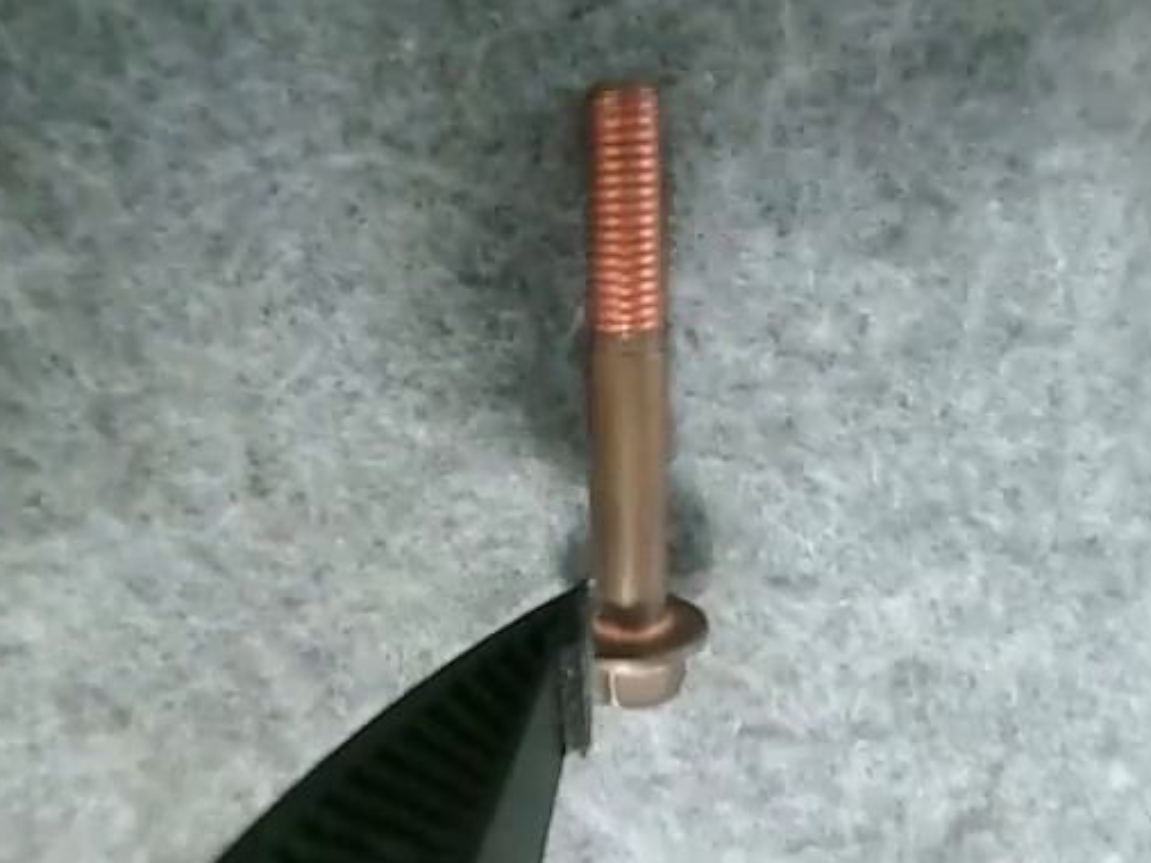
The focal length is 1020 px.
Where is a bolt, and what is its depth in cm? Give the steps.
Location: (627, 380)
Endpoints: (628, 84), (653, 704)
Apparent size = √((653 - 628)² + (704 - 84)²) = 621 px
Physical size ≈ 7.3 cm
Distance = focal length × physical size / apparent size = 1020 × 7.3 / 621 = 12.0 cm
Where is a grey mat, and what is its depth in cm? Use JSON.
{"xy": [1031, 266], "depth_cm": 13.2}
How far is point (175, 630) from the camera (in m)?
0.129
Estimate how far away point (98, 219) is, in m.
0.112
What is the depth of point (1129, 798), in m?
0.167
